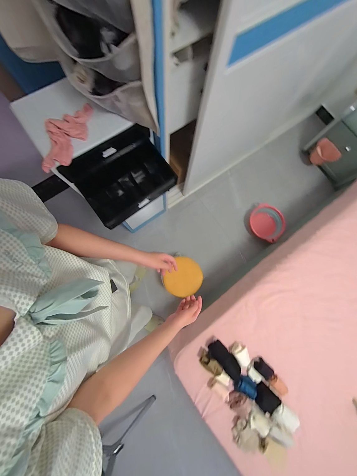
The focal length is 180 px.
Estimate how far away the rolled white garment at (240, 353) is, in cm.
75.3
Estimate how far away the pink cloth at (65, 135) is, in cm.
51.4
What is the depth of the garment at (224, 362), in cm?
74.8
